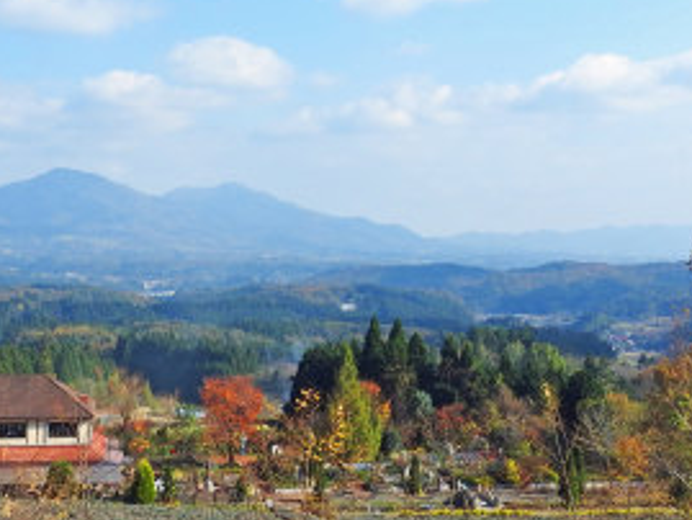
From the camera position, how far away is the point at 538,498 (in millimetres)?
42318

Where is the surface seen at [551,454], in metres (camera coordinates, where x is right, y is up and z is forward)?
(8.47, -8.25, 42.49)

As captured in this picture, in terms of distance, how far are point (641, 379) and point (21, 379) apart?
37814 mm

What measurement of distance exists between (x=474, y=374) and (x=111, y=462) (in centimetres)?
2126

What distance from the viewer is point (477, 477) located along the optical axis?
46.0 m

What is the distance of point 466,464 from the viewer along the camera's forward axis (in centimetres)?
4955

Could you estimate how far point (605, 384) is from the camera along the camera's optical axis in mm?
51135

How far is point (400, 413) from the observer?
55016 mm

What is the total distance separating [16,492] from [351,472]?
1865 centimetres

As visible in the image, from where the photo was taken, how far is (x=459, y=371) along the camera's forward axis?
56.8m

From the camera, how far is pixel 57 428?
42.4 m

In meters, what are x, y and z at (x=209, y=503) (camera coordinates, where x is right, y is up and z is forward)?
(-5.46, -9.75, 38.17)

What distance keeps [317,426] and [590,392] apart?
13.3m

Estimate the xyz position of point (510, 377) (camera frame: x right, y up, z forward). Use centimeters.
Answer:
(915, -678, 5742)

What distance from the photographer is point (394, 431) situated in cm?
5195

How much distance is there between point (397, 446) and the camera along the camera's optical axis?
51.5 metres

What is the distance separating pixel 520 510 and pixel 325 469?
9102 mm
